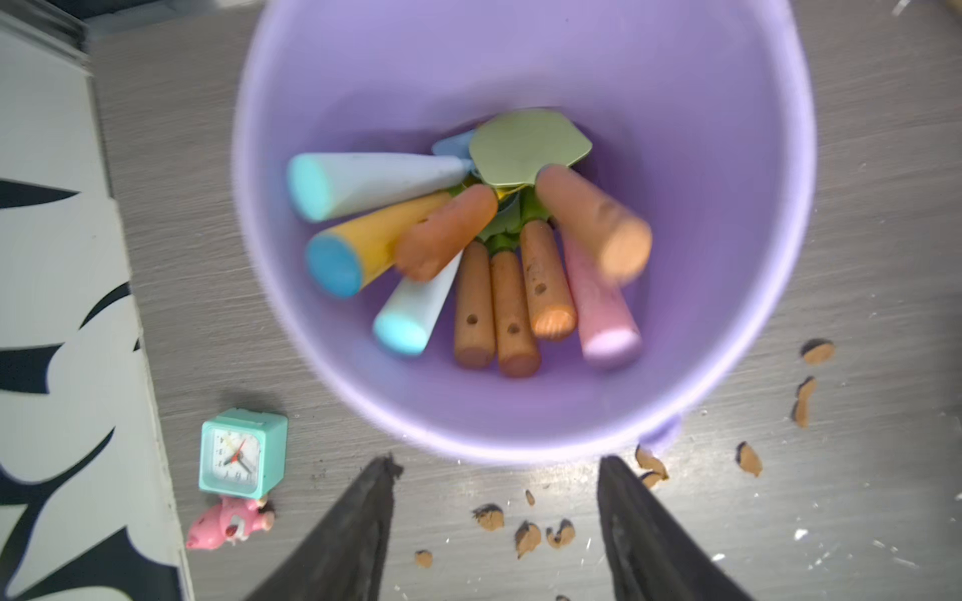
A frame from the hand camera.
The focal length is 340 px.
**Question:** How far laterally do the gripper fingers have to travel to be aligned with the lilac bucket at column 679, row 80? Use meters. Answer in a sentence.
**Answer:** Laterally, the lilac bucket at column 679, row 80 lies away from the gripper tips by 0.09 m to the right.

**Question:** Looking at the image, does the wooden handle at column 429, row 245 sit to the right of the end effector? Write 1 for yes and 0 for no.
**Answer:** 0

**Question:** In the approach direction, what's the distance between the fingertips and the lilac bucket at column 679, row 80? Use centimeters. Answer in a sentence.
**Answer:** Only counting the approach direction, the lilac bucket at column 679, row 80 is forward of the fingertip plane by 11 cm.

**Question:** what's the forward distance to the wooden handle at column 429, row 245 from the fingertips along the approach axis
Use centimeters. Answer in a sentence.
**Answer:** The axial distance from the jaws to the wooden handle at column 429, row 245 is 7 cm.

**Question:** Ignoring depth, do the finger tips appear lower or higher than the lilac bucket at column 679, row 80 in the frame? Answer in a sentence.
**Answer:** In the frame, the finger tips appear lower than the lilac bucket at column 679, row 80.

